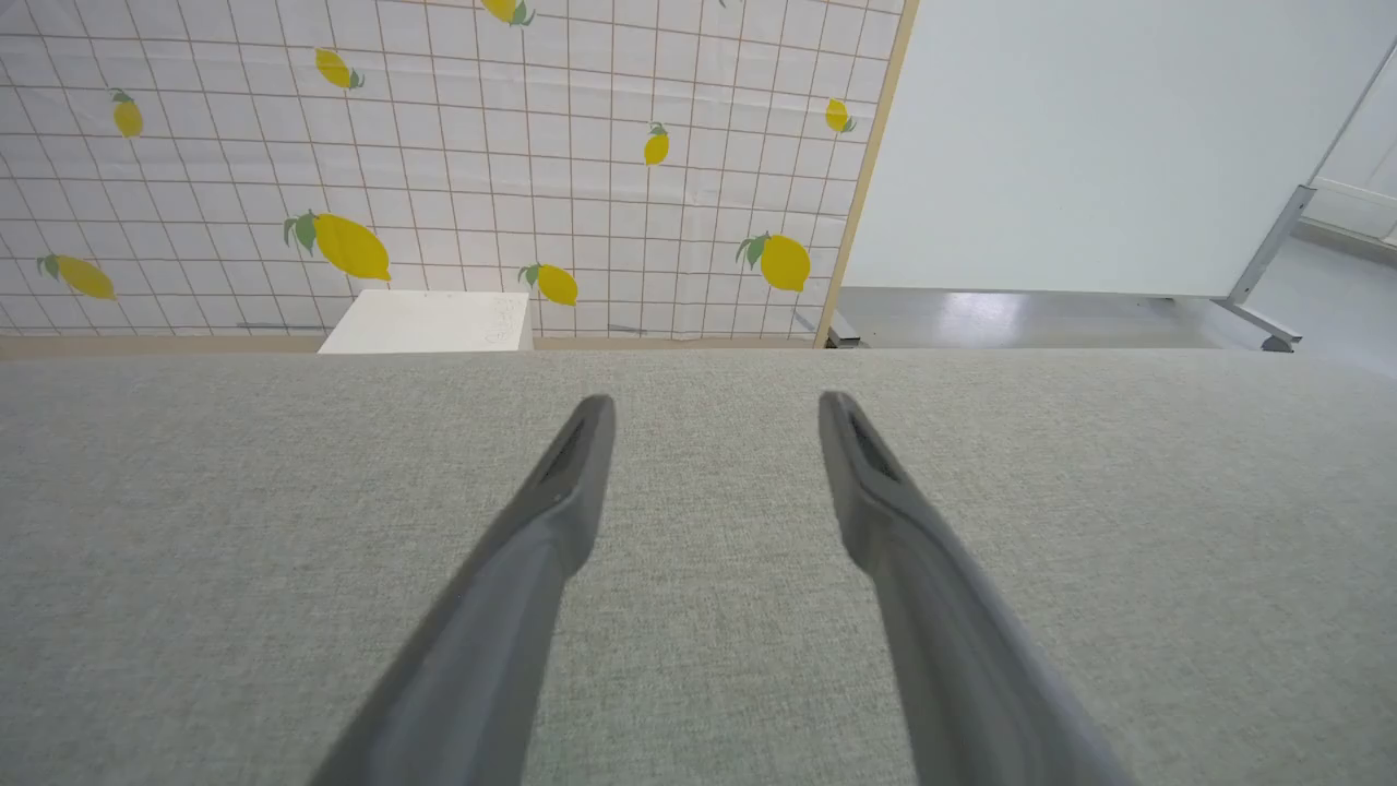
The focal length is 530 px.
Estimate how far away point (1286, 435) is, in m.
0.284
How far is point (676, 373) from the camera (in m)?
0.277
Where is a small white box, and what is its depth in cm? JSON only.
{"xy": [400, 320], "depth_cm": 68.7}
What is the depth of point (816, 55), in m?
0.650
